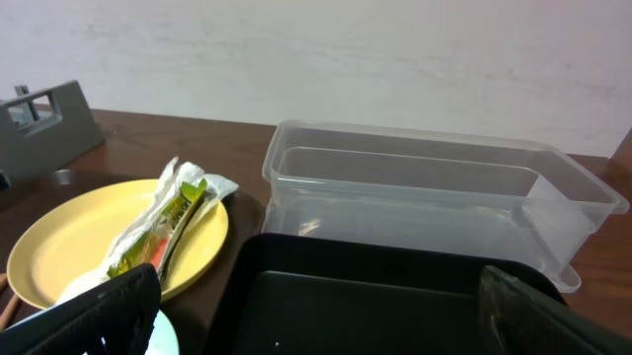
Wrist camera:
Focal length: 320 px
Input: Is it a move to the right to line the TCP up with the yellow plate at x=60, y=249? True or false?
Output: false
Input: wrist view, fingers at the black tray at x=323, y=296, up or down? Tell me briefly.
Output: Shift down.
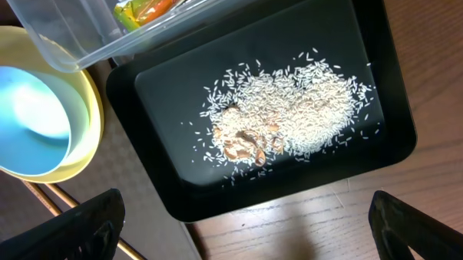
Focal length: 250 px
Input: Is it a move to the right to line the TCP up with the yellow plate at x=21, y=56? True or false?
Output: false
Input: wrist view, fingers at the black tray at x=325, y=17, up or down? Tell me briefly.
Output: Shift up.
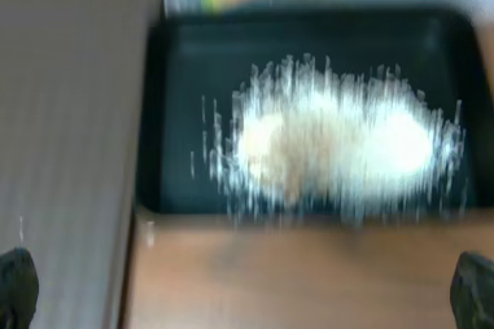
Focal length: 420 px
Input: Is it a move to the right to line the TCP up with the shallow black rectangular tray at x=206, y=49? True or false?
Output: false
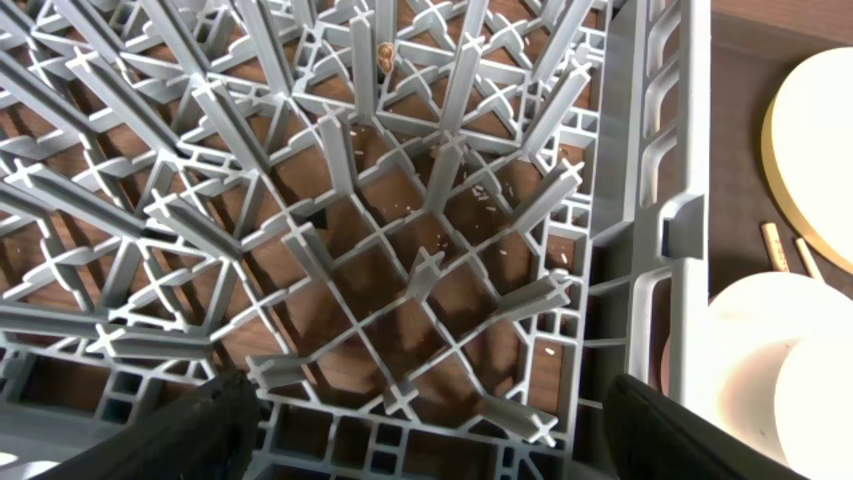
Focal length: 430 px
Input: Is it a move to the right to line the TCP up with the dish rack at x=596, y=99? True or false?
Output: true
